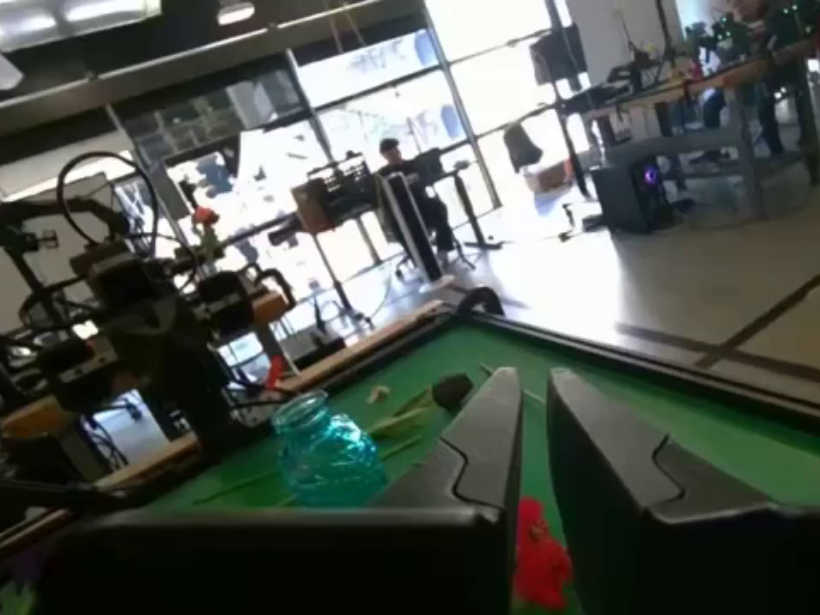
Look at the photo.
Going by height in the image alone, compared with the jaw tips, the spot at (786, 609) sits lower.
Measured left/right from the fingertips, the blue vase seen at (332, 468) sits 5.0 in left.
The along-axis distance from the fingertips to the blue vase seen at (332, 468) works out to 9.4 in.
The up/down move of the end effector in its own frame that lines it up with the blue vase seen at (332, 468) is 7.8 in down.
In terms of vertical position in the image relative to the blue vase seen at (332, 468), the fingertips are further up.
